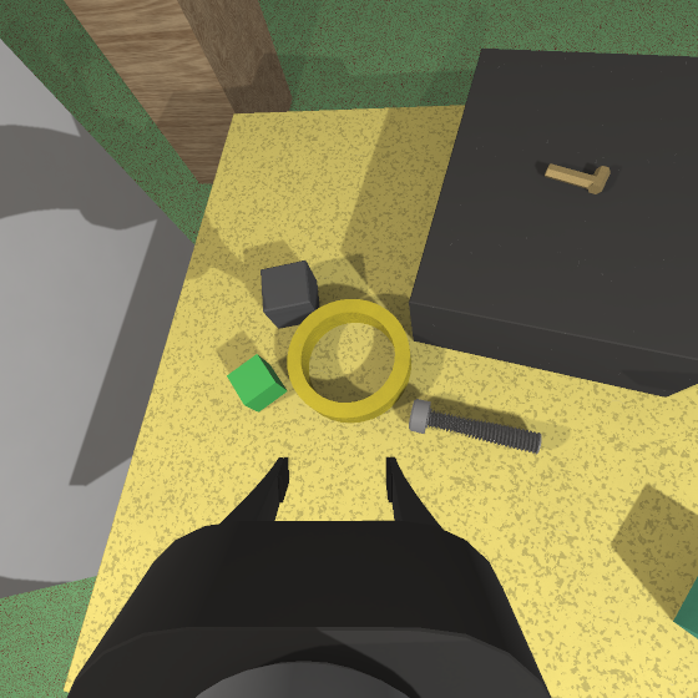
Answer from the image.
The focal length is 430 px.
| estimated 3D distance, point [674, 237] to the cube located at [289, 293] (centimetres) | 26.6 |
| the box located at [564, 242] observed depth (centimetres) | 28.0 |
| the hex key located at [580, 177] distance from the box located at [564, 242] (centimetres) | 4.6 |
